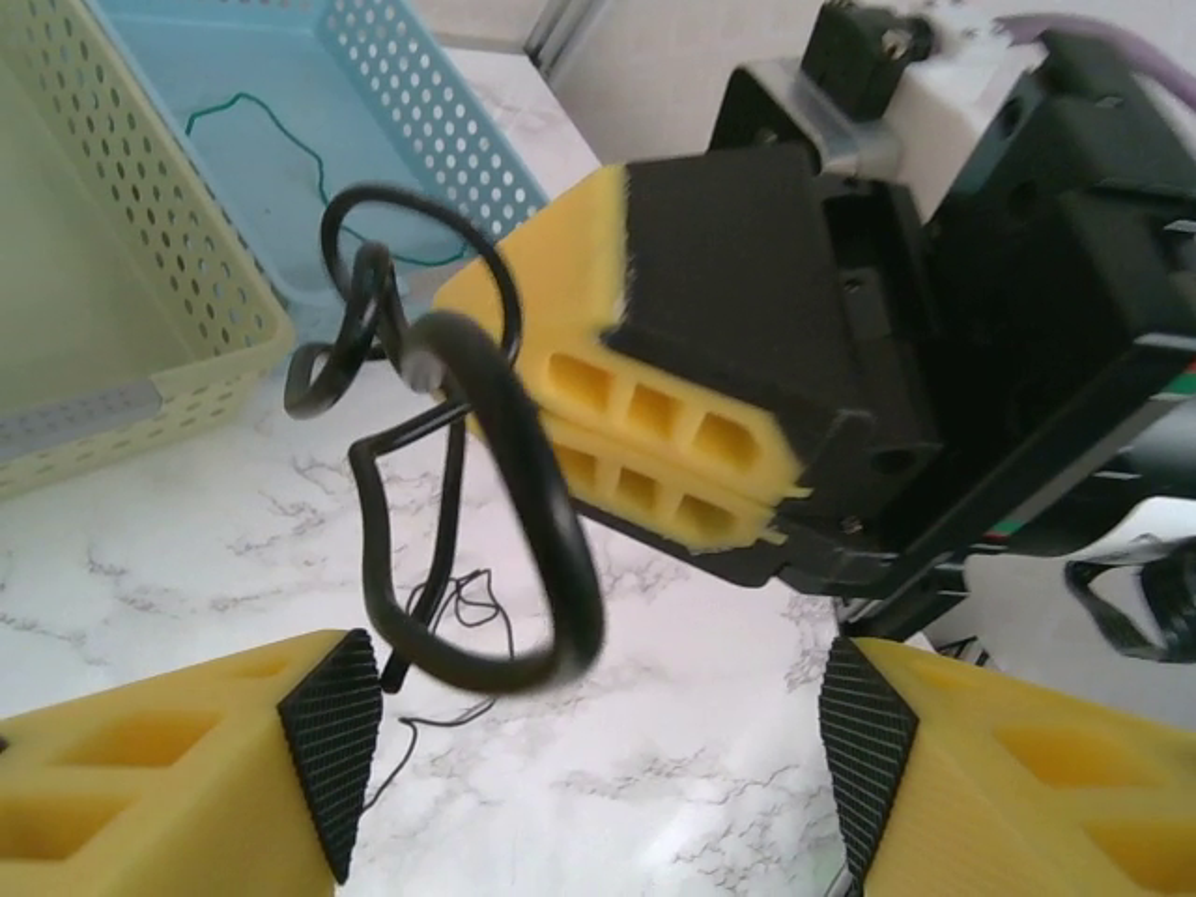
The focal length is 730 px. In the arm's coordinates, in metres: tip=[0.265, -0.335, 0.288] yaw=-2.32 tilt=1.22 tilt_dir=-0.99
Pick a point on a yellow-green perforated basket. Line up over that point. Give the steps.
Yellow-green perforated basket: at (142, 322)
Going straight down, the gripper lands at: (214, 872)
Gap right in the picture ≈ -0.110 m
Gap up in the picture ≈ 0.234 m
Picture right, in the arm's axes = (cos(yaw), sin(yaw)) = (cos(-2.32), sin(-2.32)) = (-0.681, -0.732)
Picture up, in the arm's axes = (-sin(yaw), cos(yaw)) = (0.732, -0.681)
Move = gap right × picture right + gap up × picture up = -0.110 × (-0.681, -0.732) + 0.234 × (0.732, -0.681) = (0.246, -0.079) m
Goal = tip + move = (0.265, -0.335) + (0.246, -0.079) = (0.511, -0.414) m
Distance to move = √(0.246² + (-0.079)²) = 0.258 m
Already lined up (within 0.02 m)? 0.258 ≥ 0.02, so no
